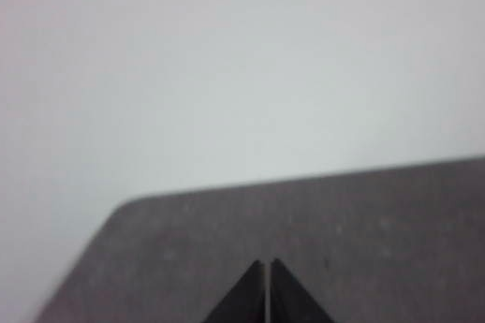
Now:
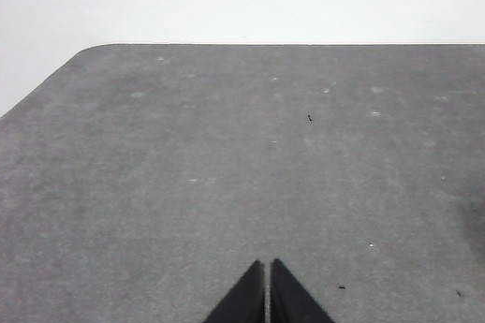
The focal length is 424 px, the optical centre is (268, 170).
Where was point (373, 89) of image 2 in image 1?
[381, 224]
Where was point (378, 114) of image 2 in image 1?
[389, 254]
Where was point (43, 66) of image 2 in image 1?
[84, 224]
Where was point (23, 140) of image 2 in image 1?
[74, 321]
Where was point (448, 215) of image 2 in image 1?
out of view
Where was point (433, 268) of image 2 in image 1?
out of view
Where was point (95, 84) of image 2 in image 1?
[132, 247]
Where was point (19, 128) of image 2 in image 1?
[69, 307]
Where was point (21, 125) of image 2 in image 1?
[70, 303]
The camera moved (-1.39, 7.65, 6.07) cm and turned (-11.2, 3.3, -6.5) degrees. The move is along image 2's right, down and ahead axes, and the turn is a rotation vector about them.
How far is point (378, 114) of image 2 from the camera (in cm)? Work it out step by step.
Match in image 1: (389, 254)
Lens distortion: small
Corrected for the turn = (389, 254) rotated by (11.2, -3.3, 6.5) degrees = (355, 181)
Shift in y = 181 - 114 = 67 px
Pixels from centre = 181 - 170 = 11 px
Depth = (focal length × move down - pixels from centre × move ahead) / shift = (424 × 7.65 - 11 × 6.07) / 67 = (3243.6 - 66.77) / 67 = 3176.83 / 67 = 47.4 cm
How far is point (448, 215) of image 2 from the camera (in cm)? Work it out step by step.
Match in image 1: out of view, so can't triangulate
Depth ≈ 33.0 cm
